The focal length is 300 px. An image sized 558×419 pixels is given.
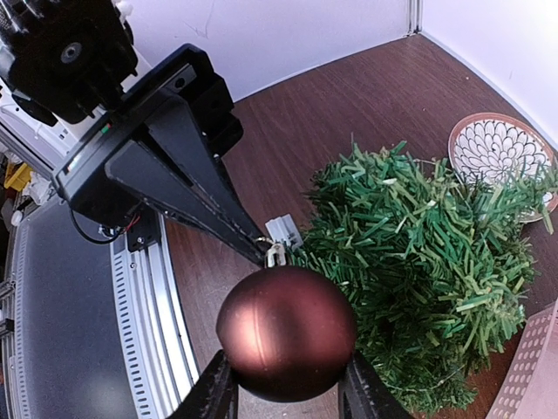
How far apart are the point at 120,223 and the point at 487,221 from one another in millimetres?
194

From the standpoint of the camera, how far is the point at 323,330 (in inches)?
3.04

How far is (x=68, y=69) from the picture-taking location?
2.57 inches

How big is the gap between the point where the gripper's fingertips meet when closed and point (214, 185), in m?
0.074

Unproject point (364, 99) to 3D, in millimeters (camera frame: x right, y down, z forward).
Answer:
(156, -205, 526)

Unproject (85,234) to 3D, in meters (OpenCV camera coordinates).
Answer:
(-0.400, 0.054, 0.507)

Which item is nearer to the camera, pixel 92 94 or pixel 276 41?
pixel 92 94

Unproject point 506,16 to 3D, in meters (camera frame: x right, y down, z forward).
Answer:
(0.427, -0.365, 0.367)

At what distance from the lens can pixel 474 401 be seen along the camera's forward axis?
0.838ft

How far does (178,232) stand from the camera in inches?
18.77

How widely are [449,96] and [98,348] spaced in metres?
0.794

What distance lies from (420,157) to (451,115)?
125 millimetres

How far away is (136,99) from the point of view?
12.5 cm

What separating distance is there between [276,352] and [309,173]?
411 millimetres

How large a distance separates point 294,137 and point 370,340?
1.403ft

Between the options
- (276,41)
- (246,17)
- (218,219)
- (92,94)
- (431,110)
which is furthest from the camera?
(276,41)

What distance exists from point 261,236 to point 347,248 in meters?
0.049

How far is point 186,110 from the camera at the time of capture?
0.118m

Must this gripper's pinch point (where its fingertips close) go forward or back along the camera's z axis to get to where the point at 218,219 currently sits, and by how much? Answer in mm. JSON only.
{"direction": "forward", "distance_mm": 25}

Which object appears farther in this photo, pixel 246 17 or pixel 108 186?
pixel 246 17

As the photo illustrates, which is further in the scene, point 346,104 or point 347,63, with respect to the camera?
point 347,63

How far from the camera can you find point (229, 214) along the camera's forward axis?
0.117m

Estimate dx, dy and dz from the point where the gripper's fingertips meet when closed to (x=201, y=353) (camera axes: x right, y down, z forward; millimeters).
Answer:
(-115, 148, 277)

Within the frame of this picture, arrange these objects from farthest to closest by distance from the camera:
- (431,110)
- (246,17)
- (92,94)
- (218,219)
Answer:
(246,17) > (431,110) > (218,219) > (92,94)

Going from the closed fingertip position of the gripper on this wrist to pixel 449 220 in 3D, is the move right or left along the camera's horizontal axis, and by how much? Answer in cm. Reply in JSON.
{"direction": "right", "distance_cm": 6.3}

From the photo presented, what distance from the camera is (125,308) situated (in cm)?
42.8

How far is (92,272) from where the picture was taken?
1.572 ft
